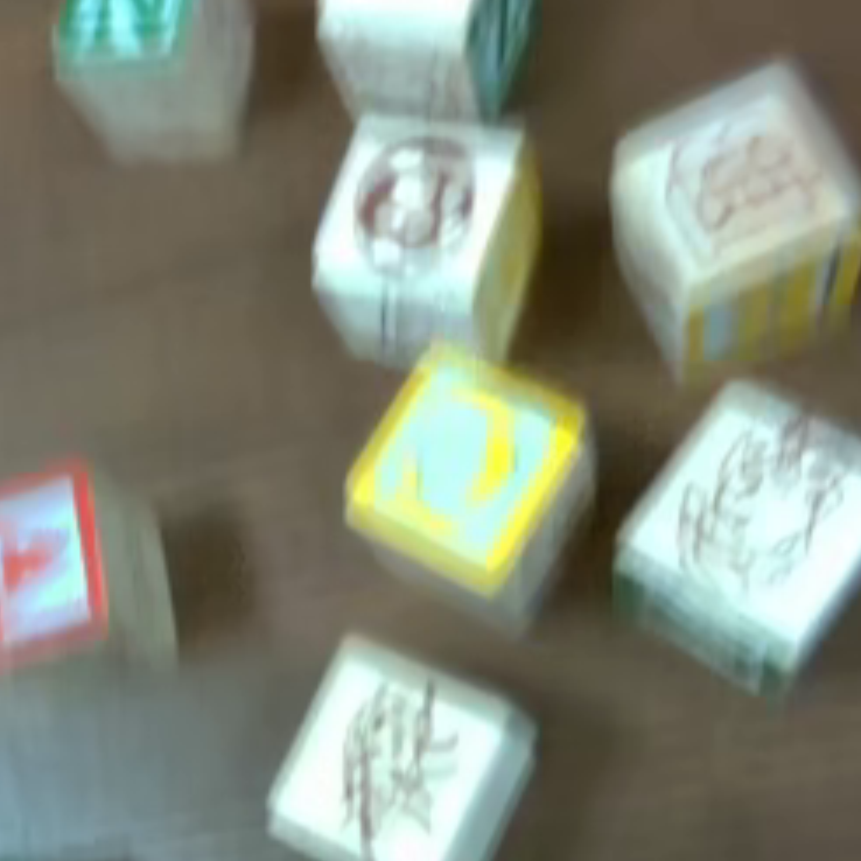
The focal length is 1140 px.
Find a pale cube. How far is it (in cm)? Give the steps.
Location: (414, 750)
Edges: (303, 731), (506, 826)
Apparent size = √((506 − 303)² + (826 − 731)²) = 224 px
True size ≈ 3.5 cm
Depth = focal length × true size / apparent size = 1140 × 3.5 / 224 = 17.8 cm
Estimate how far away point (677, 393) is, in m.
0.20
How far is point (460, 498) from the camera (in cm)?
18.2
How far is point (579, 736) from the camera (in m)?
0.20
